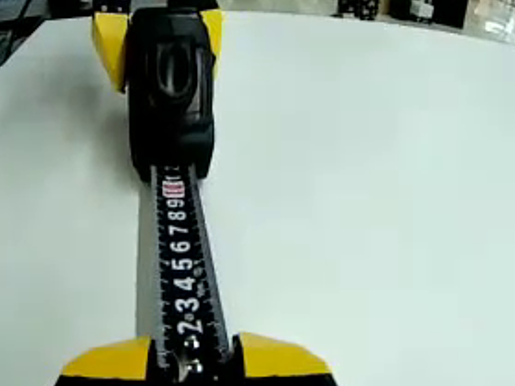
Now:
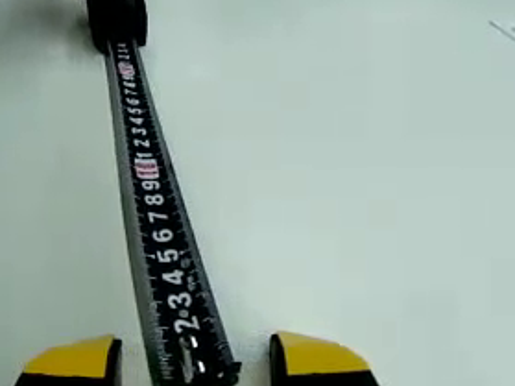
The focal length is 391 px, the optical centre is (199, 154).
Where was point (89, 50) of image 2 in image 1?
[124, 170]
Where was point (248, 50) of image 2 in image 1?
[344, 213]
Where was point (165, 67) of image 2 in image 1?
[229, 228]
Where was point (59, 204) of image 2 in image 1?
out of view
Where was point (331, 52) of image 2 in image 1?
[445, 224]
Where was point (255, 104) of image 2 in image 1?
[356, 321]
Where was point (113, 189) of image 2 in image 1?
out of view
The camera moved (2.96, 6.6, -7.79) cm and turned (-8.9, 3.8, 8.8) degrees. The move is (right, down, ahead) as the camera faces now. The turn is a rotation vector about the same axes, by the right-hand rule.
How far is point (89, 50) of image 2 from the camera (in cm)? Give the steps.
In image 1: (124, 170)
Lens distortion: too large to triangulate
Depth ~ 29.9 cm
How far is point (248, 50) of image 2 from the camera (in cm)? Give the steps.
In image 1: (344, 213)
Lens distortion: too large to triangulate
Depth ~ 28.1 cm
